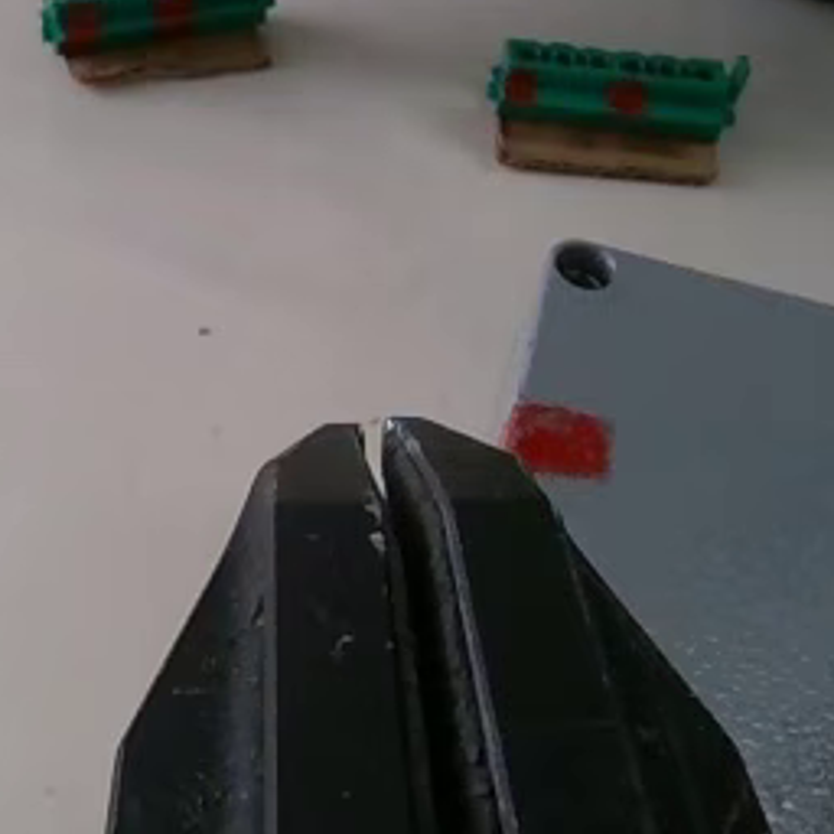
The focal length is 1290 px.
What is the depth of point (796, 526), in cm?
14.0
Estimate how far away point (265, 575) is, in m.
0.074
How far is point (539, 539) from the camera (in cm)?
7.5
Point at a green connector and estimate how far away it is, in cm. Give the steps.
Location: (545, 83)
Edges: (490, 79), (733, 101)
Size in the image = sqrt((733 - 490)^2 + (101 - 79)^2) = 244 px
Actual size ≈ 4.8 cm
Depth = focal length * actual size / size in the image = 1290 * 4.8 / 244 = 25.4 cm
